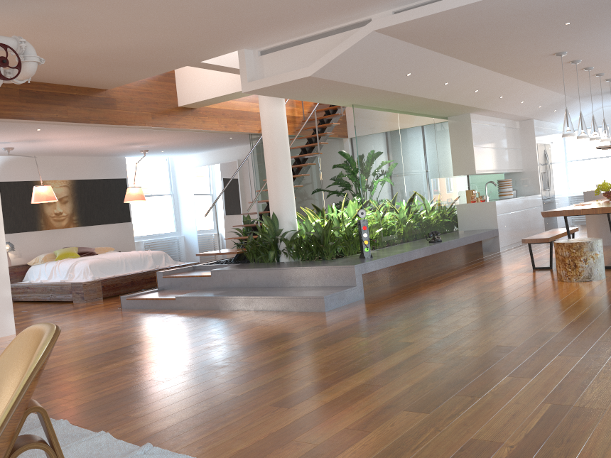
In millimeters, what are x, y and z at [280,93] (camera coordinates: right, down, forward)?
(-271, -1461, 6773)

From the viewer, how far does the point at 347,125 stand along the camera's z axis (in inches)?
478

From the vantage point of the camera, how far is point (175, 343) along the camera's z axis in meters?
5.31

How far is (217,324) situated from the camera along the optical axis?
6024 millimetres

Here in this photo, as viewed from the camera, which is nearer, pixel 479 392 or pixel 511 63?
pixel 479 392

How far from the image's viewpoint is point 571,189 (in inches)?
557

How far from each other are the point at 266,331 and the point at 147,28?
2.82m

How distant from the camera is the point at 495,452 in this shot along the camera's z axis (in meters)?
2.43

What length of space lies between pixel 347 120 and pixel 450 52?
17.9 ft

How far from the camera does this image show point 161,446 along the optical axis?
9.53 ft

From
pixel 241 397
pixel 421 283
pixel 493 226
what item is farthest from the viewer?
pixel 493 226

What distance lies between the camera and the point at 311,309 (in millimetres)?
6141

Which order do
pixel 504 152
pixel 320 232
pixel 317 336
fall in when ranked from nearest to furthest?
pixel 317 336 < pixel 320 232 < pixel 504 152

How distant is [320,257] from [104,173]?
5.56m

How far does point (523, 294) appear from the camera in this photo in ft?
19.2

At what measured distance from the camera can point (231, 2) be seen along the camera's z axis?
503cm

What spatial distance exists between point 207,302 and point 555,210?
13.0 ft

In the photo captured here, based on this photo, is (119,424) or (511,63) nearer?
(119,424)

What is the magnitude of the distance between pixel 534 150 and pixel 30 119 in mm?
8924

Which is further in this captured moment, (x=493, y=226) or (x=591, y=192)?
(x=493, y=226)

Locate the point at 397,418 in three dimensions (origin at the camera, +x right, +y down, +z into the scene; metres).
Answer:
(0.43, 0.88, 2.92)

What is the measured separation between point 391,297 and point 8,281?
399 cm

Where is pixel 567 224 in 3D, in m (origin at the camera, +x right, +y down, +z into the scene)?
(2.98, -0.06, 7.08)
